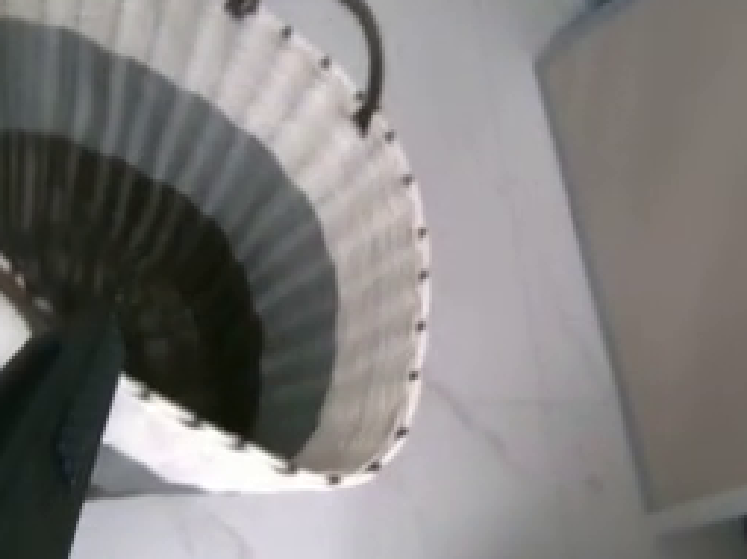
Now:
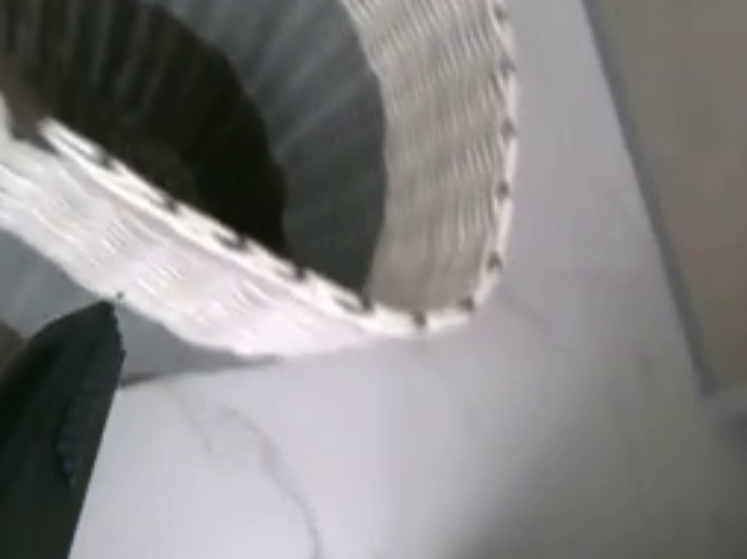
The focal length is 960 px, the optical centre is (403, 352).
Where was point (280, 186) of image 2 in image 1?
[260, 334]
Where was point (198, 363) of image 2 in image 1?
[176, 490]
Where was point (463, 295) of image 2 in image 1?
[376, 455]
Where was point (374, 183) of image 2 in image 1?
[328, 347]
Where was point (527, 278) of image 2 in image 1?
[489, 404]
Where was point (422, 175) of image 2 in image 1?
[361, 347]
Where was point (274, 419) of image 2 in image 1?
[251, 524]
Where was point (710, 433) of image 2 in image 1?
[653, 547]
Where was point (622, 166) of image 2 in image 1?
[583, 302]
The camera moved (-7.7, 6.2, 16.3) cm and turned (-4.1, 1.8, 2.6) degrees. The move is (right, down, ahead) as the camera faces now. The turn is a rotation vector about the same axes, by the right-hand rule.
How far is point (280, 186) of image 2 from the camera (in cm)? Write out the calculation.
In image 1: (260, 334)
Lens distortion: small
With the camera's turn undone = (260, 334) rotated by (4.1, -1.8, -2.6) degrees = (226, 272)
Shift in y = 272 - 186 = 86 px
Pixels from centre = 272 - 352 = -80 px
Depth = (focal length * move down - pixels from centre * move ahead) / shift = (960 * 6.2 - (-80) * 16.3) / 86 = (5952 - (-1304)) / 86 = 7256 / 86 = 84.4 cm
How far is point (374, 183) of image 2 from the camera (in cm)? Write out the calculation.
In image 1: (328, 347)
Lens distortion: small
With the camera's turn undone = (328, 347) rotated by (4.1, -1.8, -2.6) degrees = (296, 282)
Shift in y = 282 - 183 = 99 px
Pixels from centre = 282 - 352 = -70 px
Depth = (focal length * move down - pixels from centre * move ahead) / shift = (960 * 6.2 - (-70) * 16.3) / 99 = (5952 - (-1141)) / 99 = 7093 / 99 = 71.6 cm
